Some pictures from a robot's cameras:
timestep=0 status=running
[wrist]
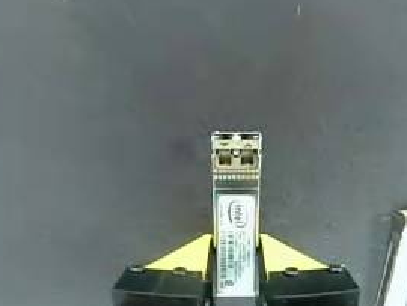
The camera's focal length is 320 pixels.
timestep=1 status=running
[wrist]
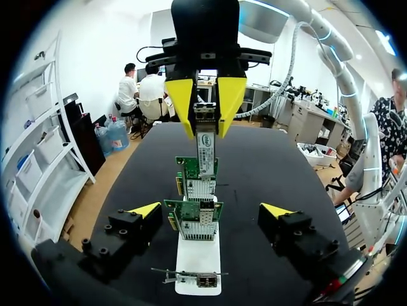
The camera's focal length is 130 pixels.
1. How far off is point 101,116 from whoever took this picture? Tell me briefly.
164.7 centimeters from the camera.
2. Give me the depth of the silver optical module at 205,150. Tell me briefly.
It's about 13.2 centimeters away.
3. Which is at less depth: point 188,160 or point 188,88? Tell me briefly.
Going with point 188,88.
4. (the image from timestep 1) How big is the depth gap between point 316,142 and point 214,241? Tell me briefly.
148.1 centimeters behind.
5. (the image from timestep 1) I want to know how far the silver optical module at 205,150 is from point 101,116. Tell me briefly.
247.2 centimeters
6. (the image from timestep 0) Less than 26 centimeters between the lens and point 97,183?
yes
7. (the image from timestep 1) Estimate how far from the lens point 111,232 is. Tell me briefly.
The camera is 5.3 centimeters from point 111,232.
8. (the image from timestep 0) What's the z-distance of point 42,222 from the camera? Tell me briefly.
11.7 centimeters from the camera.
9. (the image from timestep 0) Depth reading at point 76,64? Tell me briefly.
Roughly 10.7 centimeters.
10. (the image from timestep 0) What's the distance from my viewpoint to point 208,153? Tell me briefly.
The camera is 11.3 centimeters from point 208,153.
